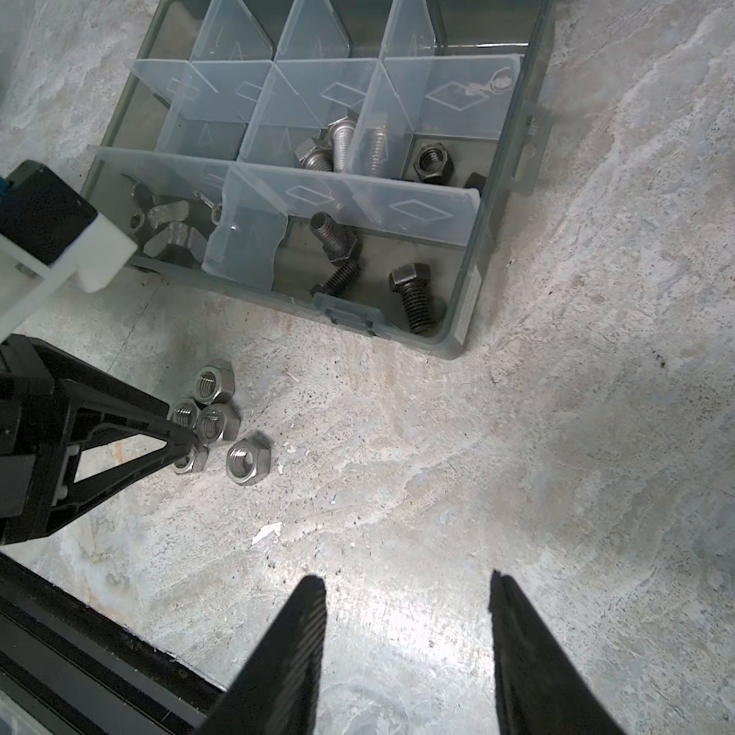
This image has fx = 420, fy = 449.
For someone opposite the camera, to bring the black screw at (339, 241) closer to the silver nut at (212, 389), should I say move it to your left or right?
right
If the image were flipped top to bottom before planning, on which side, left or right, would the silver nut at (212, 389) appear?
left
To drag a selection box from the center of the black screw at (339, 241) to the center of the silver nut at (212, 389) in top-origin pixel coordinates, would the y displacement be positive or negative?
positive
